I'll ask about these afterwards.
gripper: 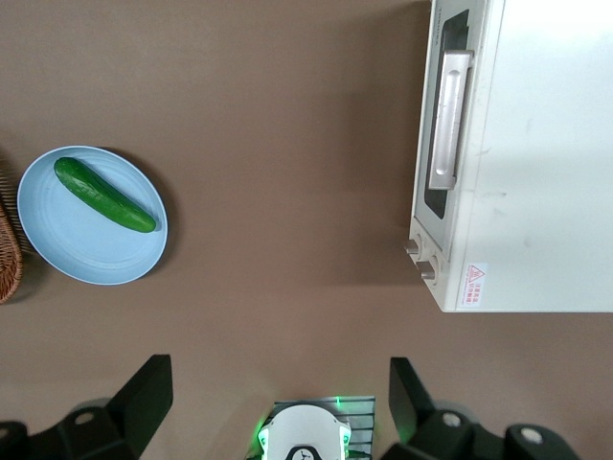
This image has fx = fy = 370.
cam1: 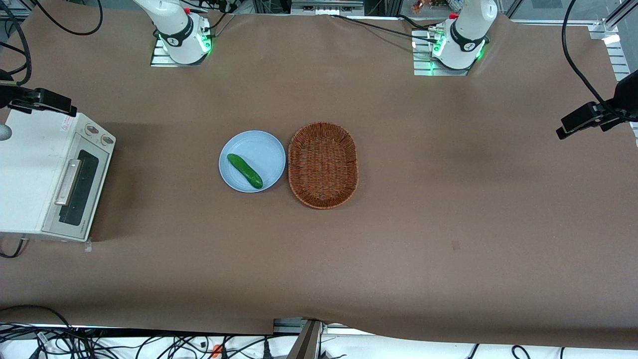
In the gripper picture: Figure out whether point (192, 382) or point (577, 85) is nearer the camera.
Point (577, 85).
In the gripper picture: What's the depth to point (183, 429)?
30 in.
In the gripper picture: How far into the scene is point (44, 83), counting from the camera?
20 in.
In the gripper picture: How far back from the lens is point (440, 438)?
3 in.
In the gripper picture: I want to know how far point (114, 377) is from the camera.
28 in.
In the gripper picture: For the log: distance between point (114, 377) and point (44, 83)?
21 in.
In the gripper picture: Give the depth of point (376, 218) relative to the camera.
24 in.
